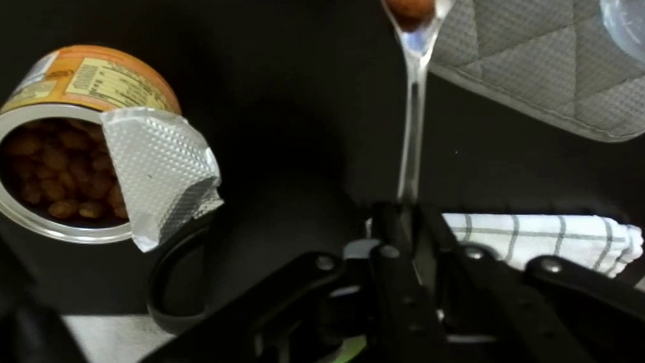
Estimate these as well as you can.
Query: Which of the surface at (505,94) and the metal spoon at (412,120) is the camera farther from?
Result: surface at (505,94)
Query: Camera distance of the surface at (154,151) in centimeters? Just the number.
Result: 21.0
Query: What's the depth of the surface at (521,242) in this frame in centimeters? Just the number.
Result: 36.3
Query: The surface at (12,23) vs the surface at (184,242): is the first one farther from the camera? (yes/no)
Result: no
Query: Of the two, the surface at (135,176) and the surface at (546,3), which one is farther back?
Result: surface at (546,3)
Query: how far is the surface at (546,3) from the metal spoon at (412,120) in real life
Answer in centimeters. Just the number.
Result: 14.1
